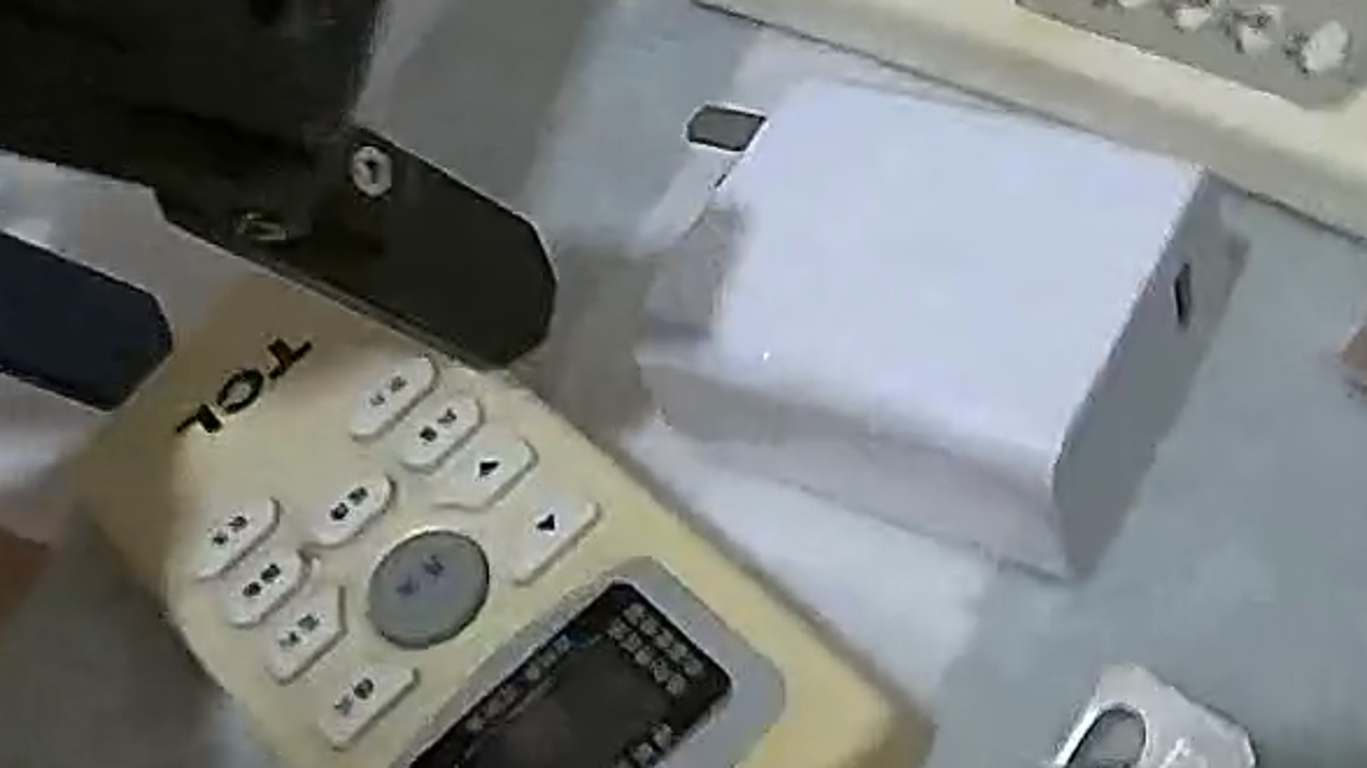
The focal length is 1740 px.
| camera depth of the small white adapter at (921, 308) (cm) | 19.1 |
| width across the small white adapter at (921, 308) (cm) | 6.3 |
